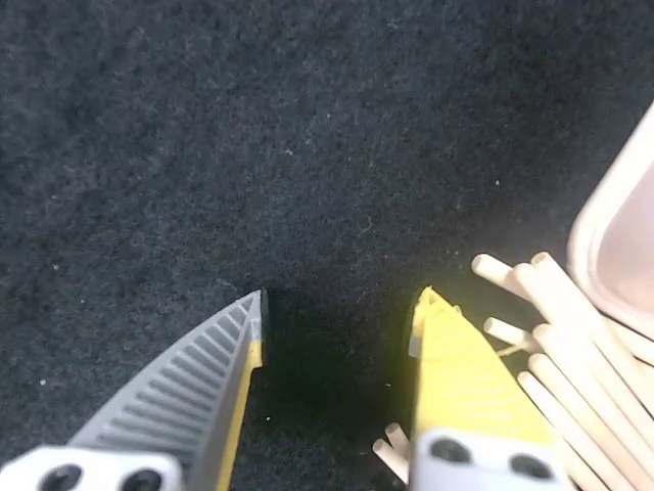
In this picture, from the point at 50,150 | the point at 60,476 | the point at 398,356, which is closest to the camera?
the point at 60,476

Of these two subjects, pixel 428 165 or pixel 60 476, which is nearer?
pixel 60 476

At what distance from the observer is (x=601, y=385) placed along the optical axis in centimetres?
12.3

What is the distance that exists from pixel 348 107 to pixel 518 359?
0.081 metres

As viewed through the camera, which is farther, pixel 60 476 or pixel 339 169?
pixel 339 169

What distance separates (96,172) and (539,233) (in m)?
0.111

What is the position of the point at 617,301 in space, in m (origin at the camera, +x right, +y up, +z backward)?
(0.082, -0.017, -0.126)

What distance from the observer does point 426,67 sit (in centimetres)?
11.1

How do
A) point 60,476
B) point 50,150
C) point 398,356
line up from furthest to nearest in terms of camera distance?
point 398,356 > point 50,150 > point 60,476

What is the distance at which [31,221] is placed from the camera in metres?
0.109

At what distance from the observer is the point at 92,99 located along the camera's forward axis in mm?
105

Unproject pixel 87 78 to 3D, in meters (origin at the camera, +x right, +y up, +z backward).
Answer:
(-0.051, 0.036, -0.104)

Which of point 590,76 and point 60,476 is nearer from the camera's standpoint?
point 60,476

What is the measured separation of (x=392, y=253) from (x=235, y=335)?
45mm

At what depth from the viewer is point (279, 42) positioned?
10.7cm

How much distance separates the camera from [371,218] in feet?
0.387

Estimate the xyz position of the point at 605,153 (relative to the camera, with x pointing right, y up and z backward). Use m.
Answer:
(0.074, 0.022, -0.119)

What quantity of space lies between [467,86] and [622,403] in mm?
94

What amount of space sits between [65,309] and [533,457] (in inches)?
4.16

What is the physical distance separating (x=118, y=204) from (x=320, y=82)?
56mm

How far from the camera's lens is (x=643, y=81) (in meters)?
0.115

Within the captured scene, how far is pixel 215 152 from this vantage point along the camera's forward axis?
0.111 metres

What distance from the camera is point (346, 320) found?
0.123 metres
